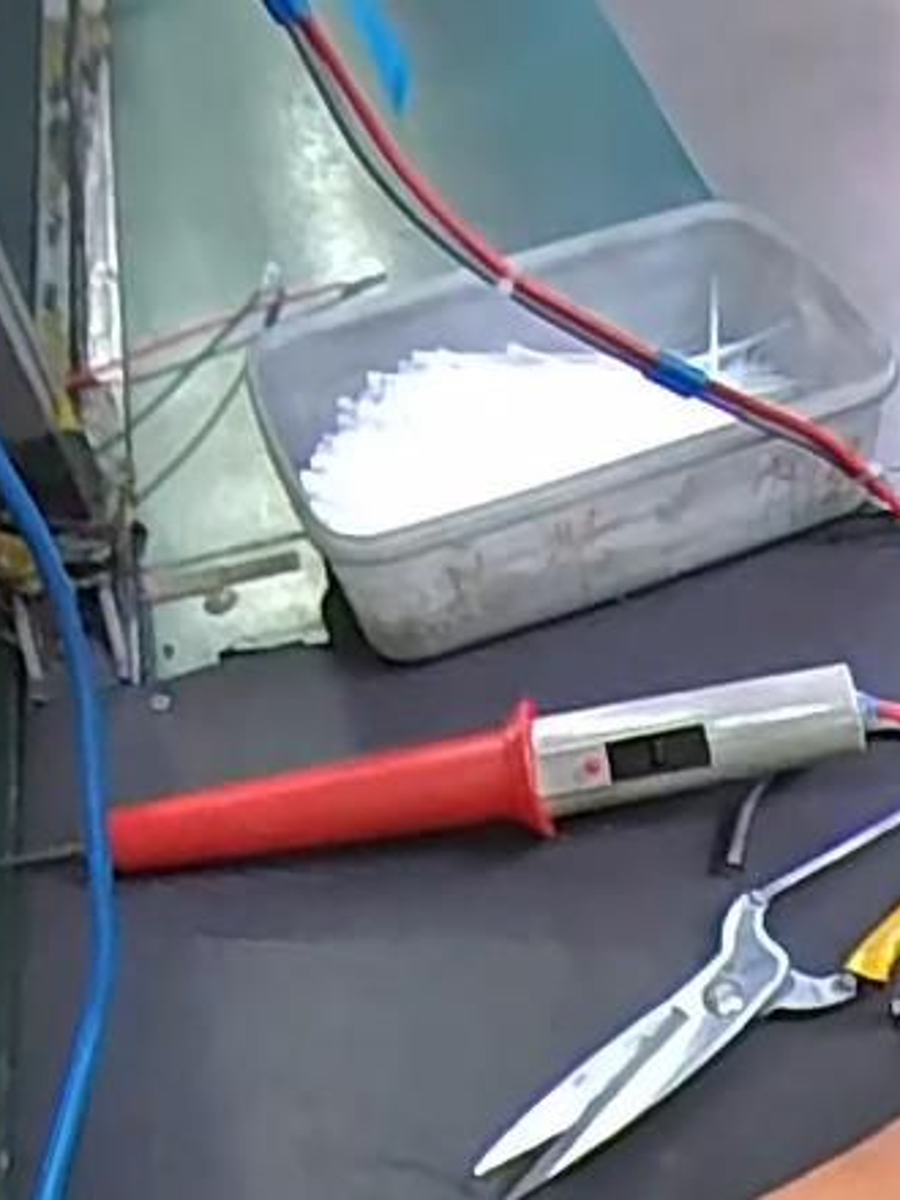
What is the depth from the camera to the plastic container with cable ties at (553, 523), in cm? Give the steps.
Edge pixels: (297, 512), (876, 329)
Physical span across the line of sight ≈ 24.0 cm
Span in the image = √((876 − 297)² + (512 − 329)²) = 607 px
Focal length ≈ 1590 px
Depth = focal length × physical span / span in the image = 1590 × 24.0 / 607 = 62.9 cm
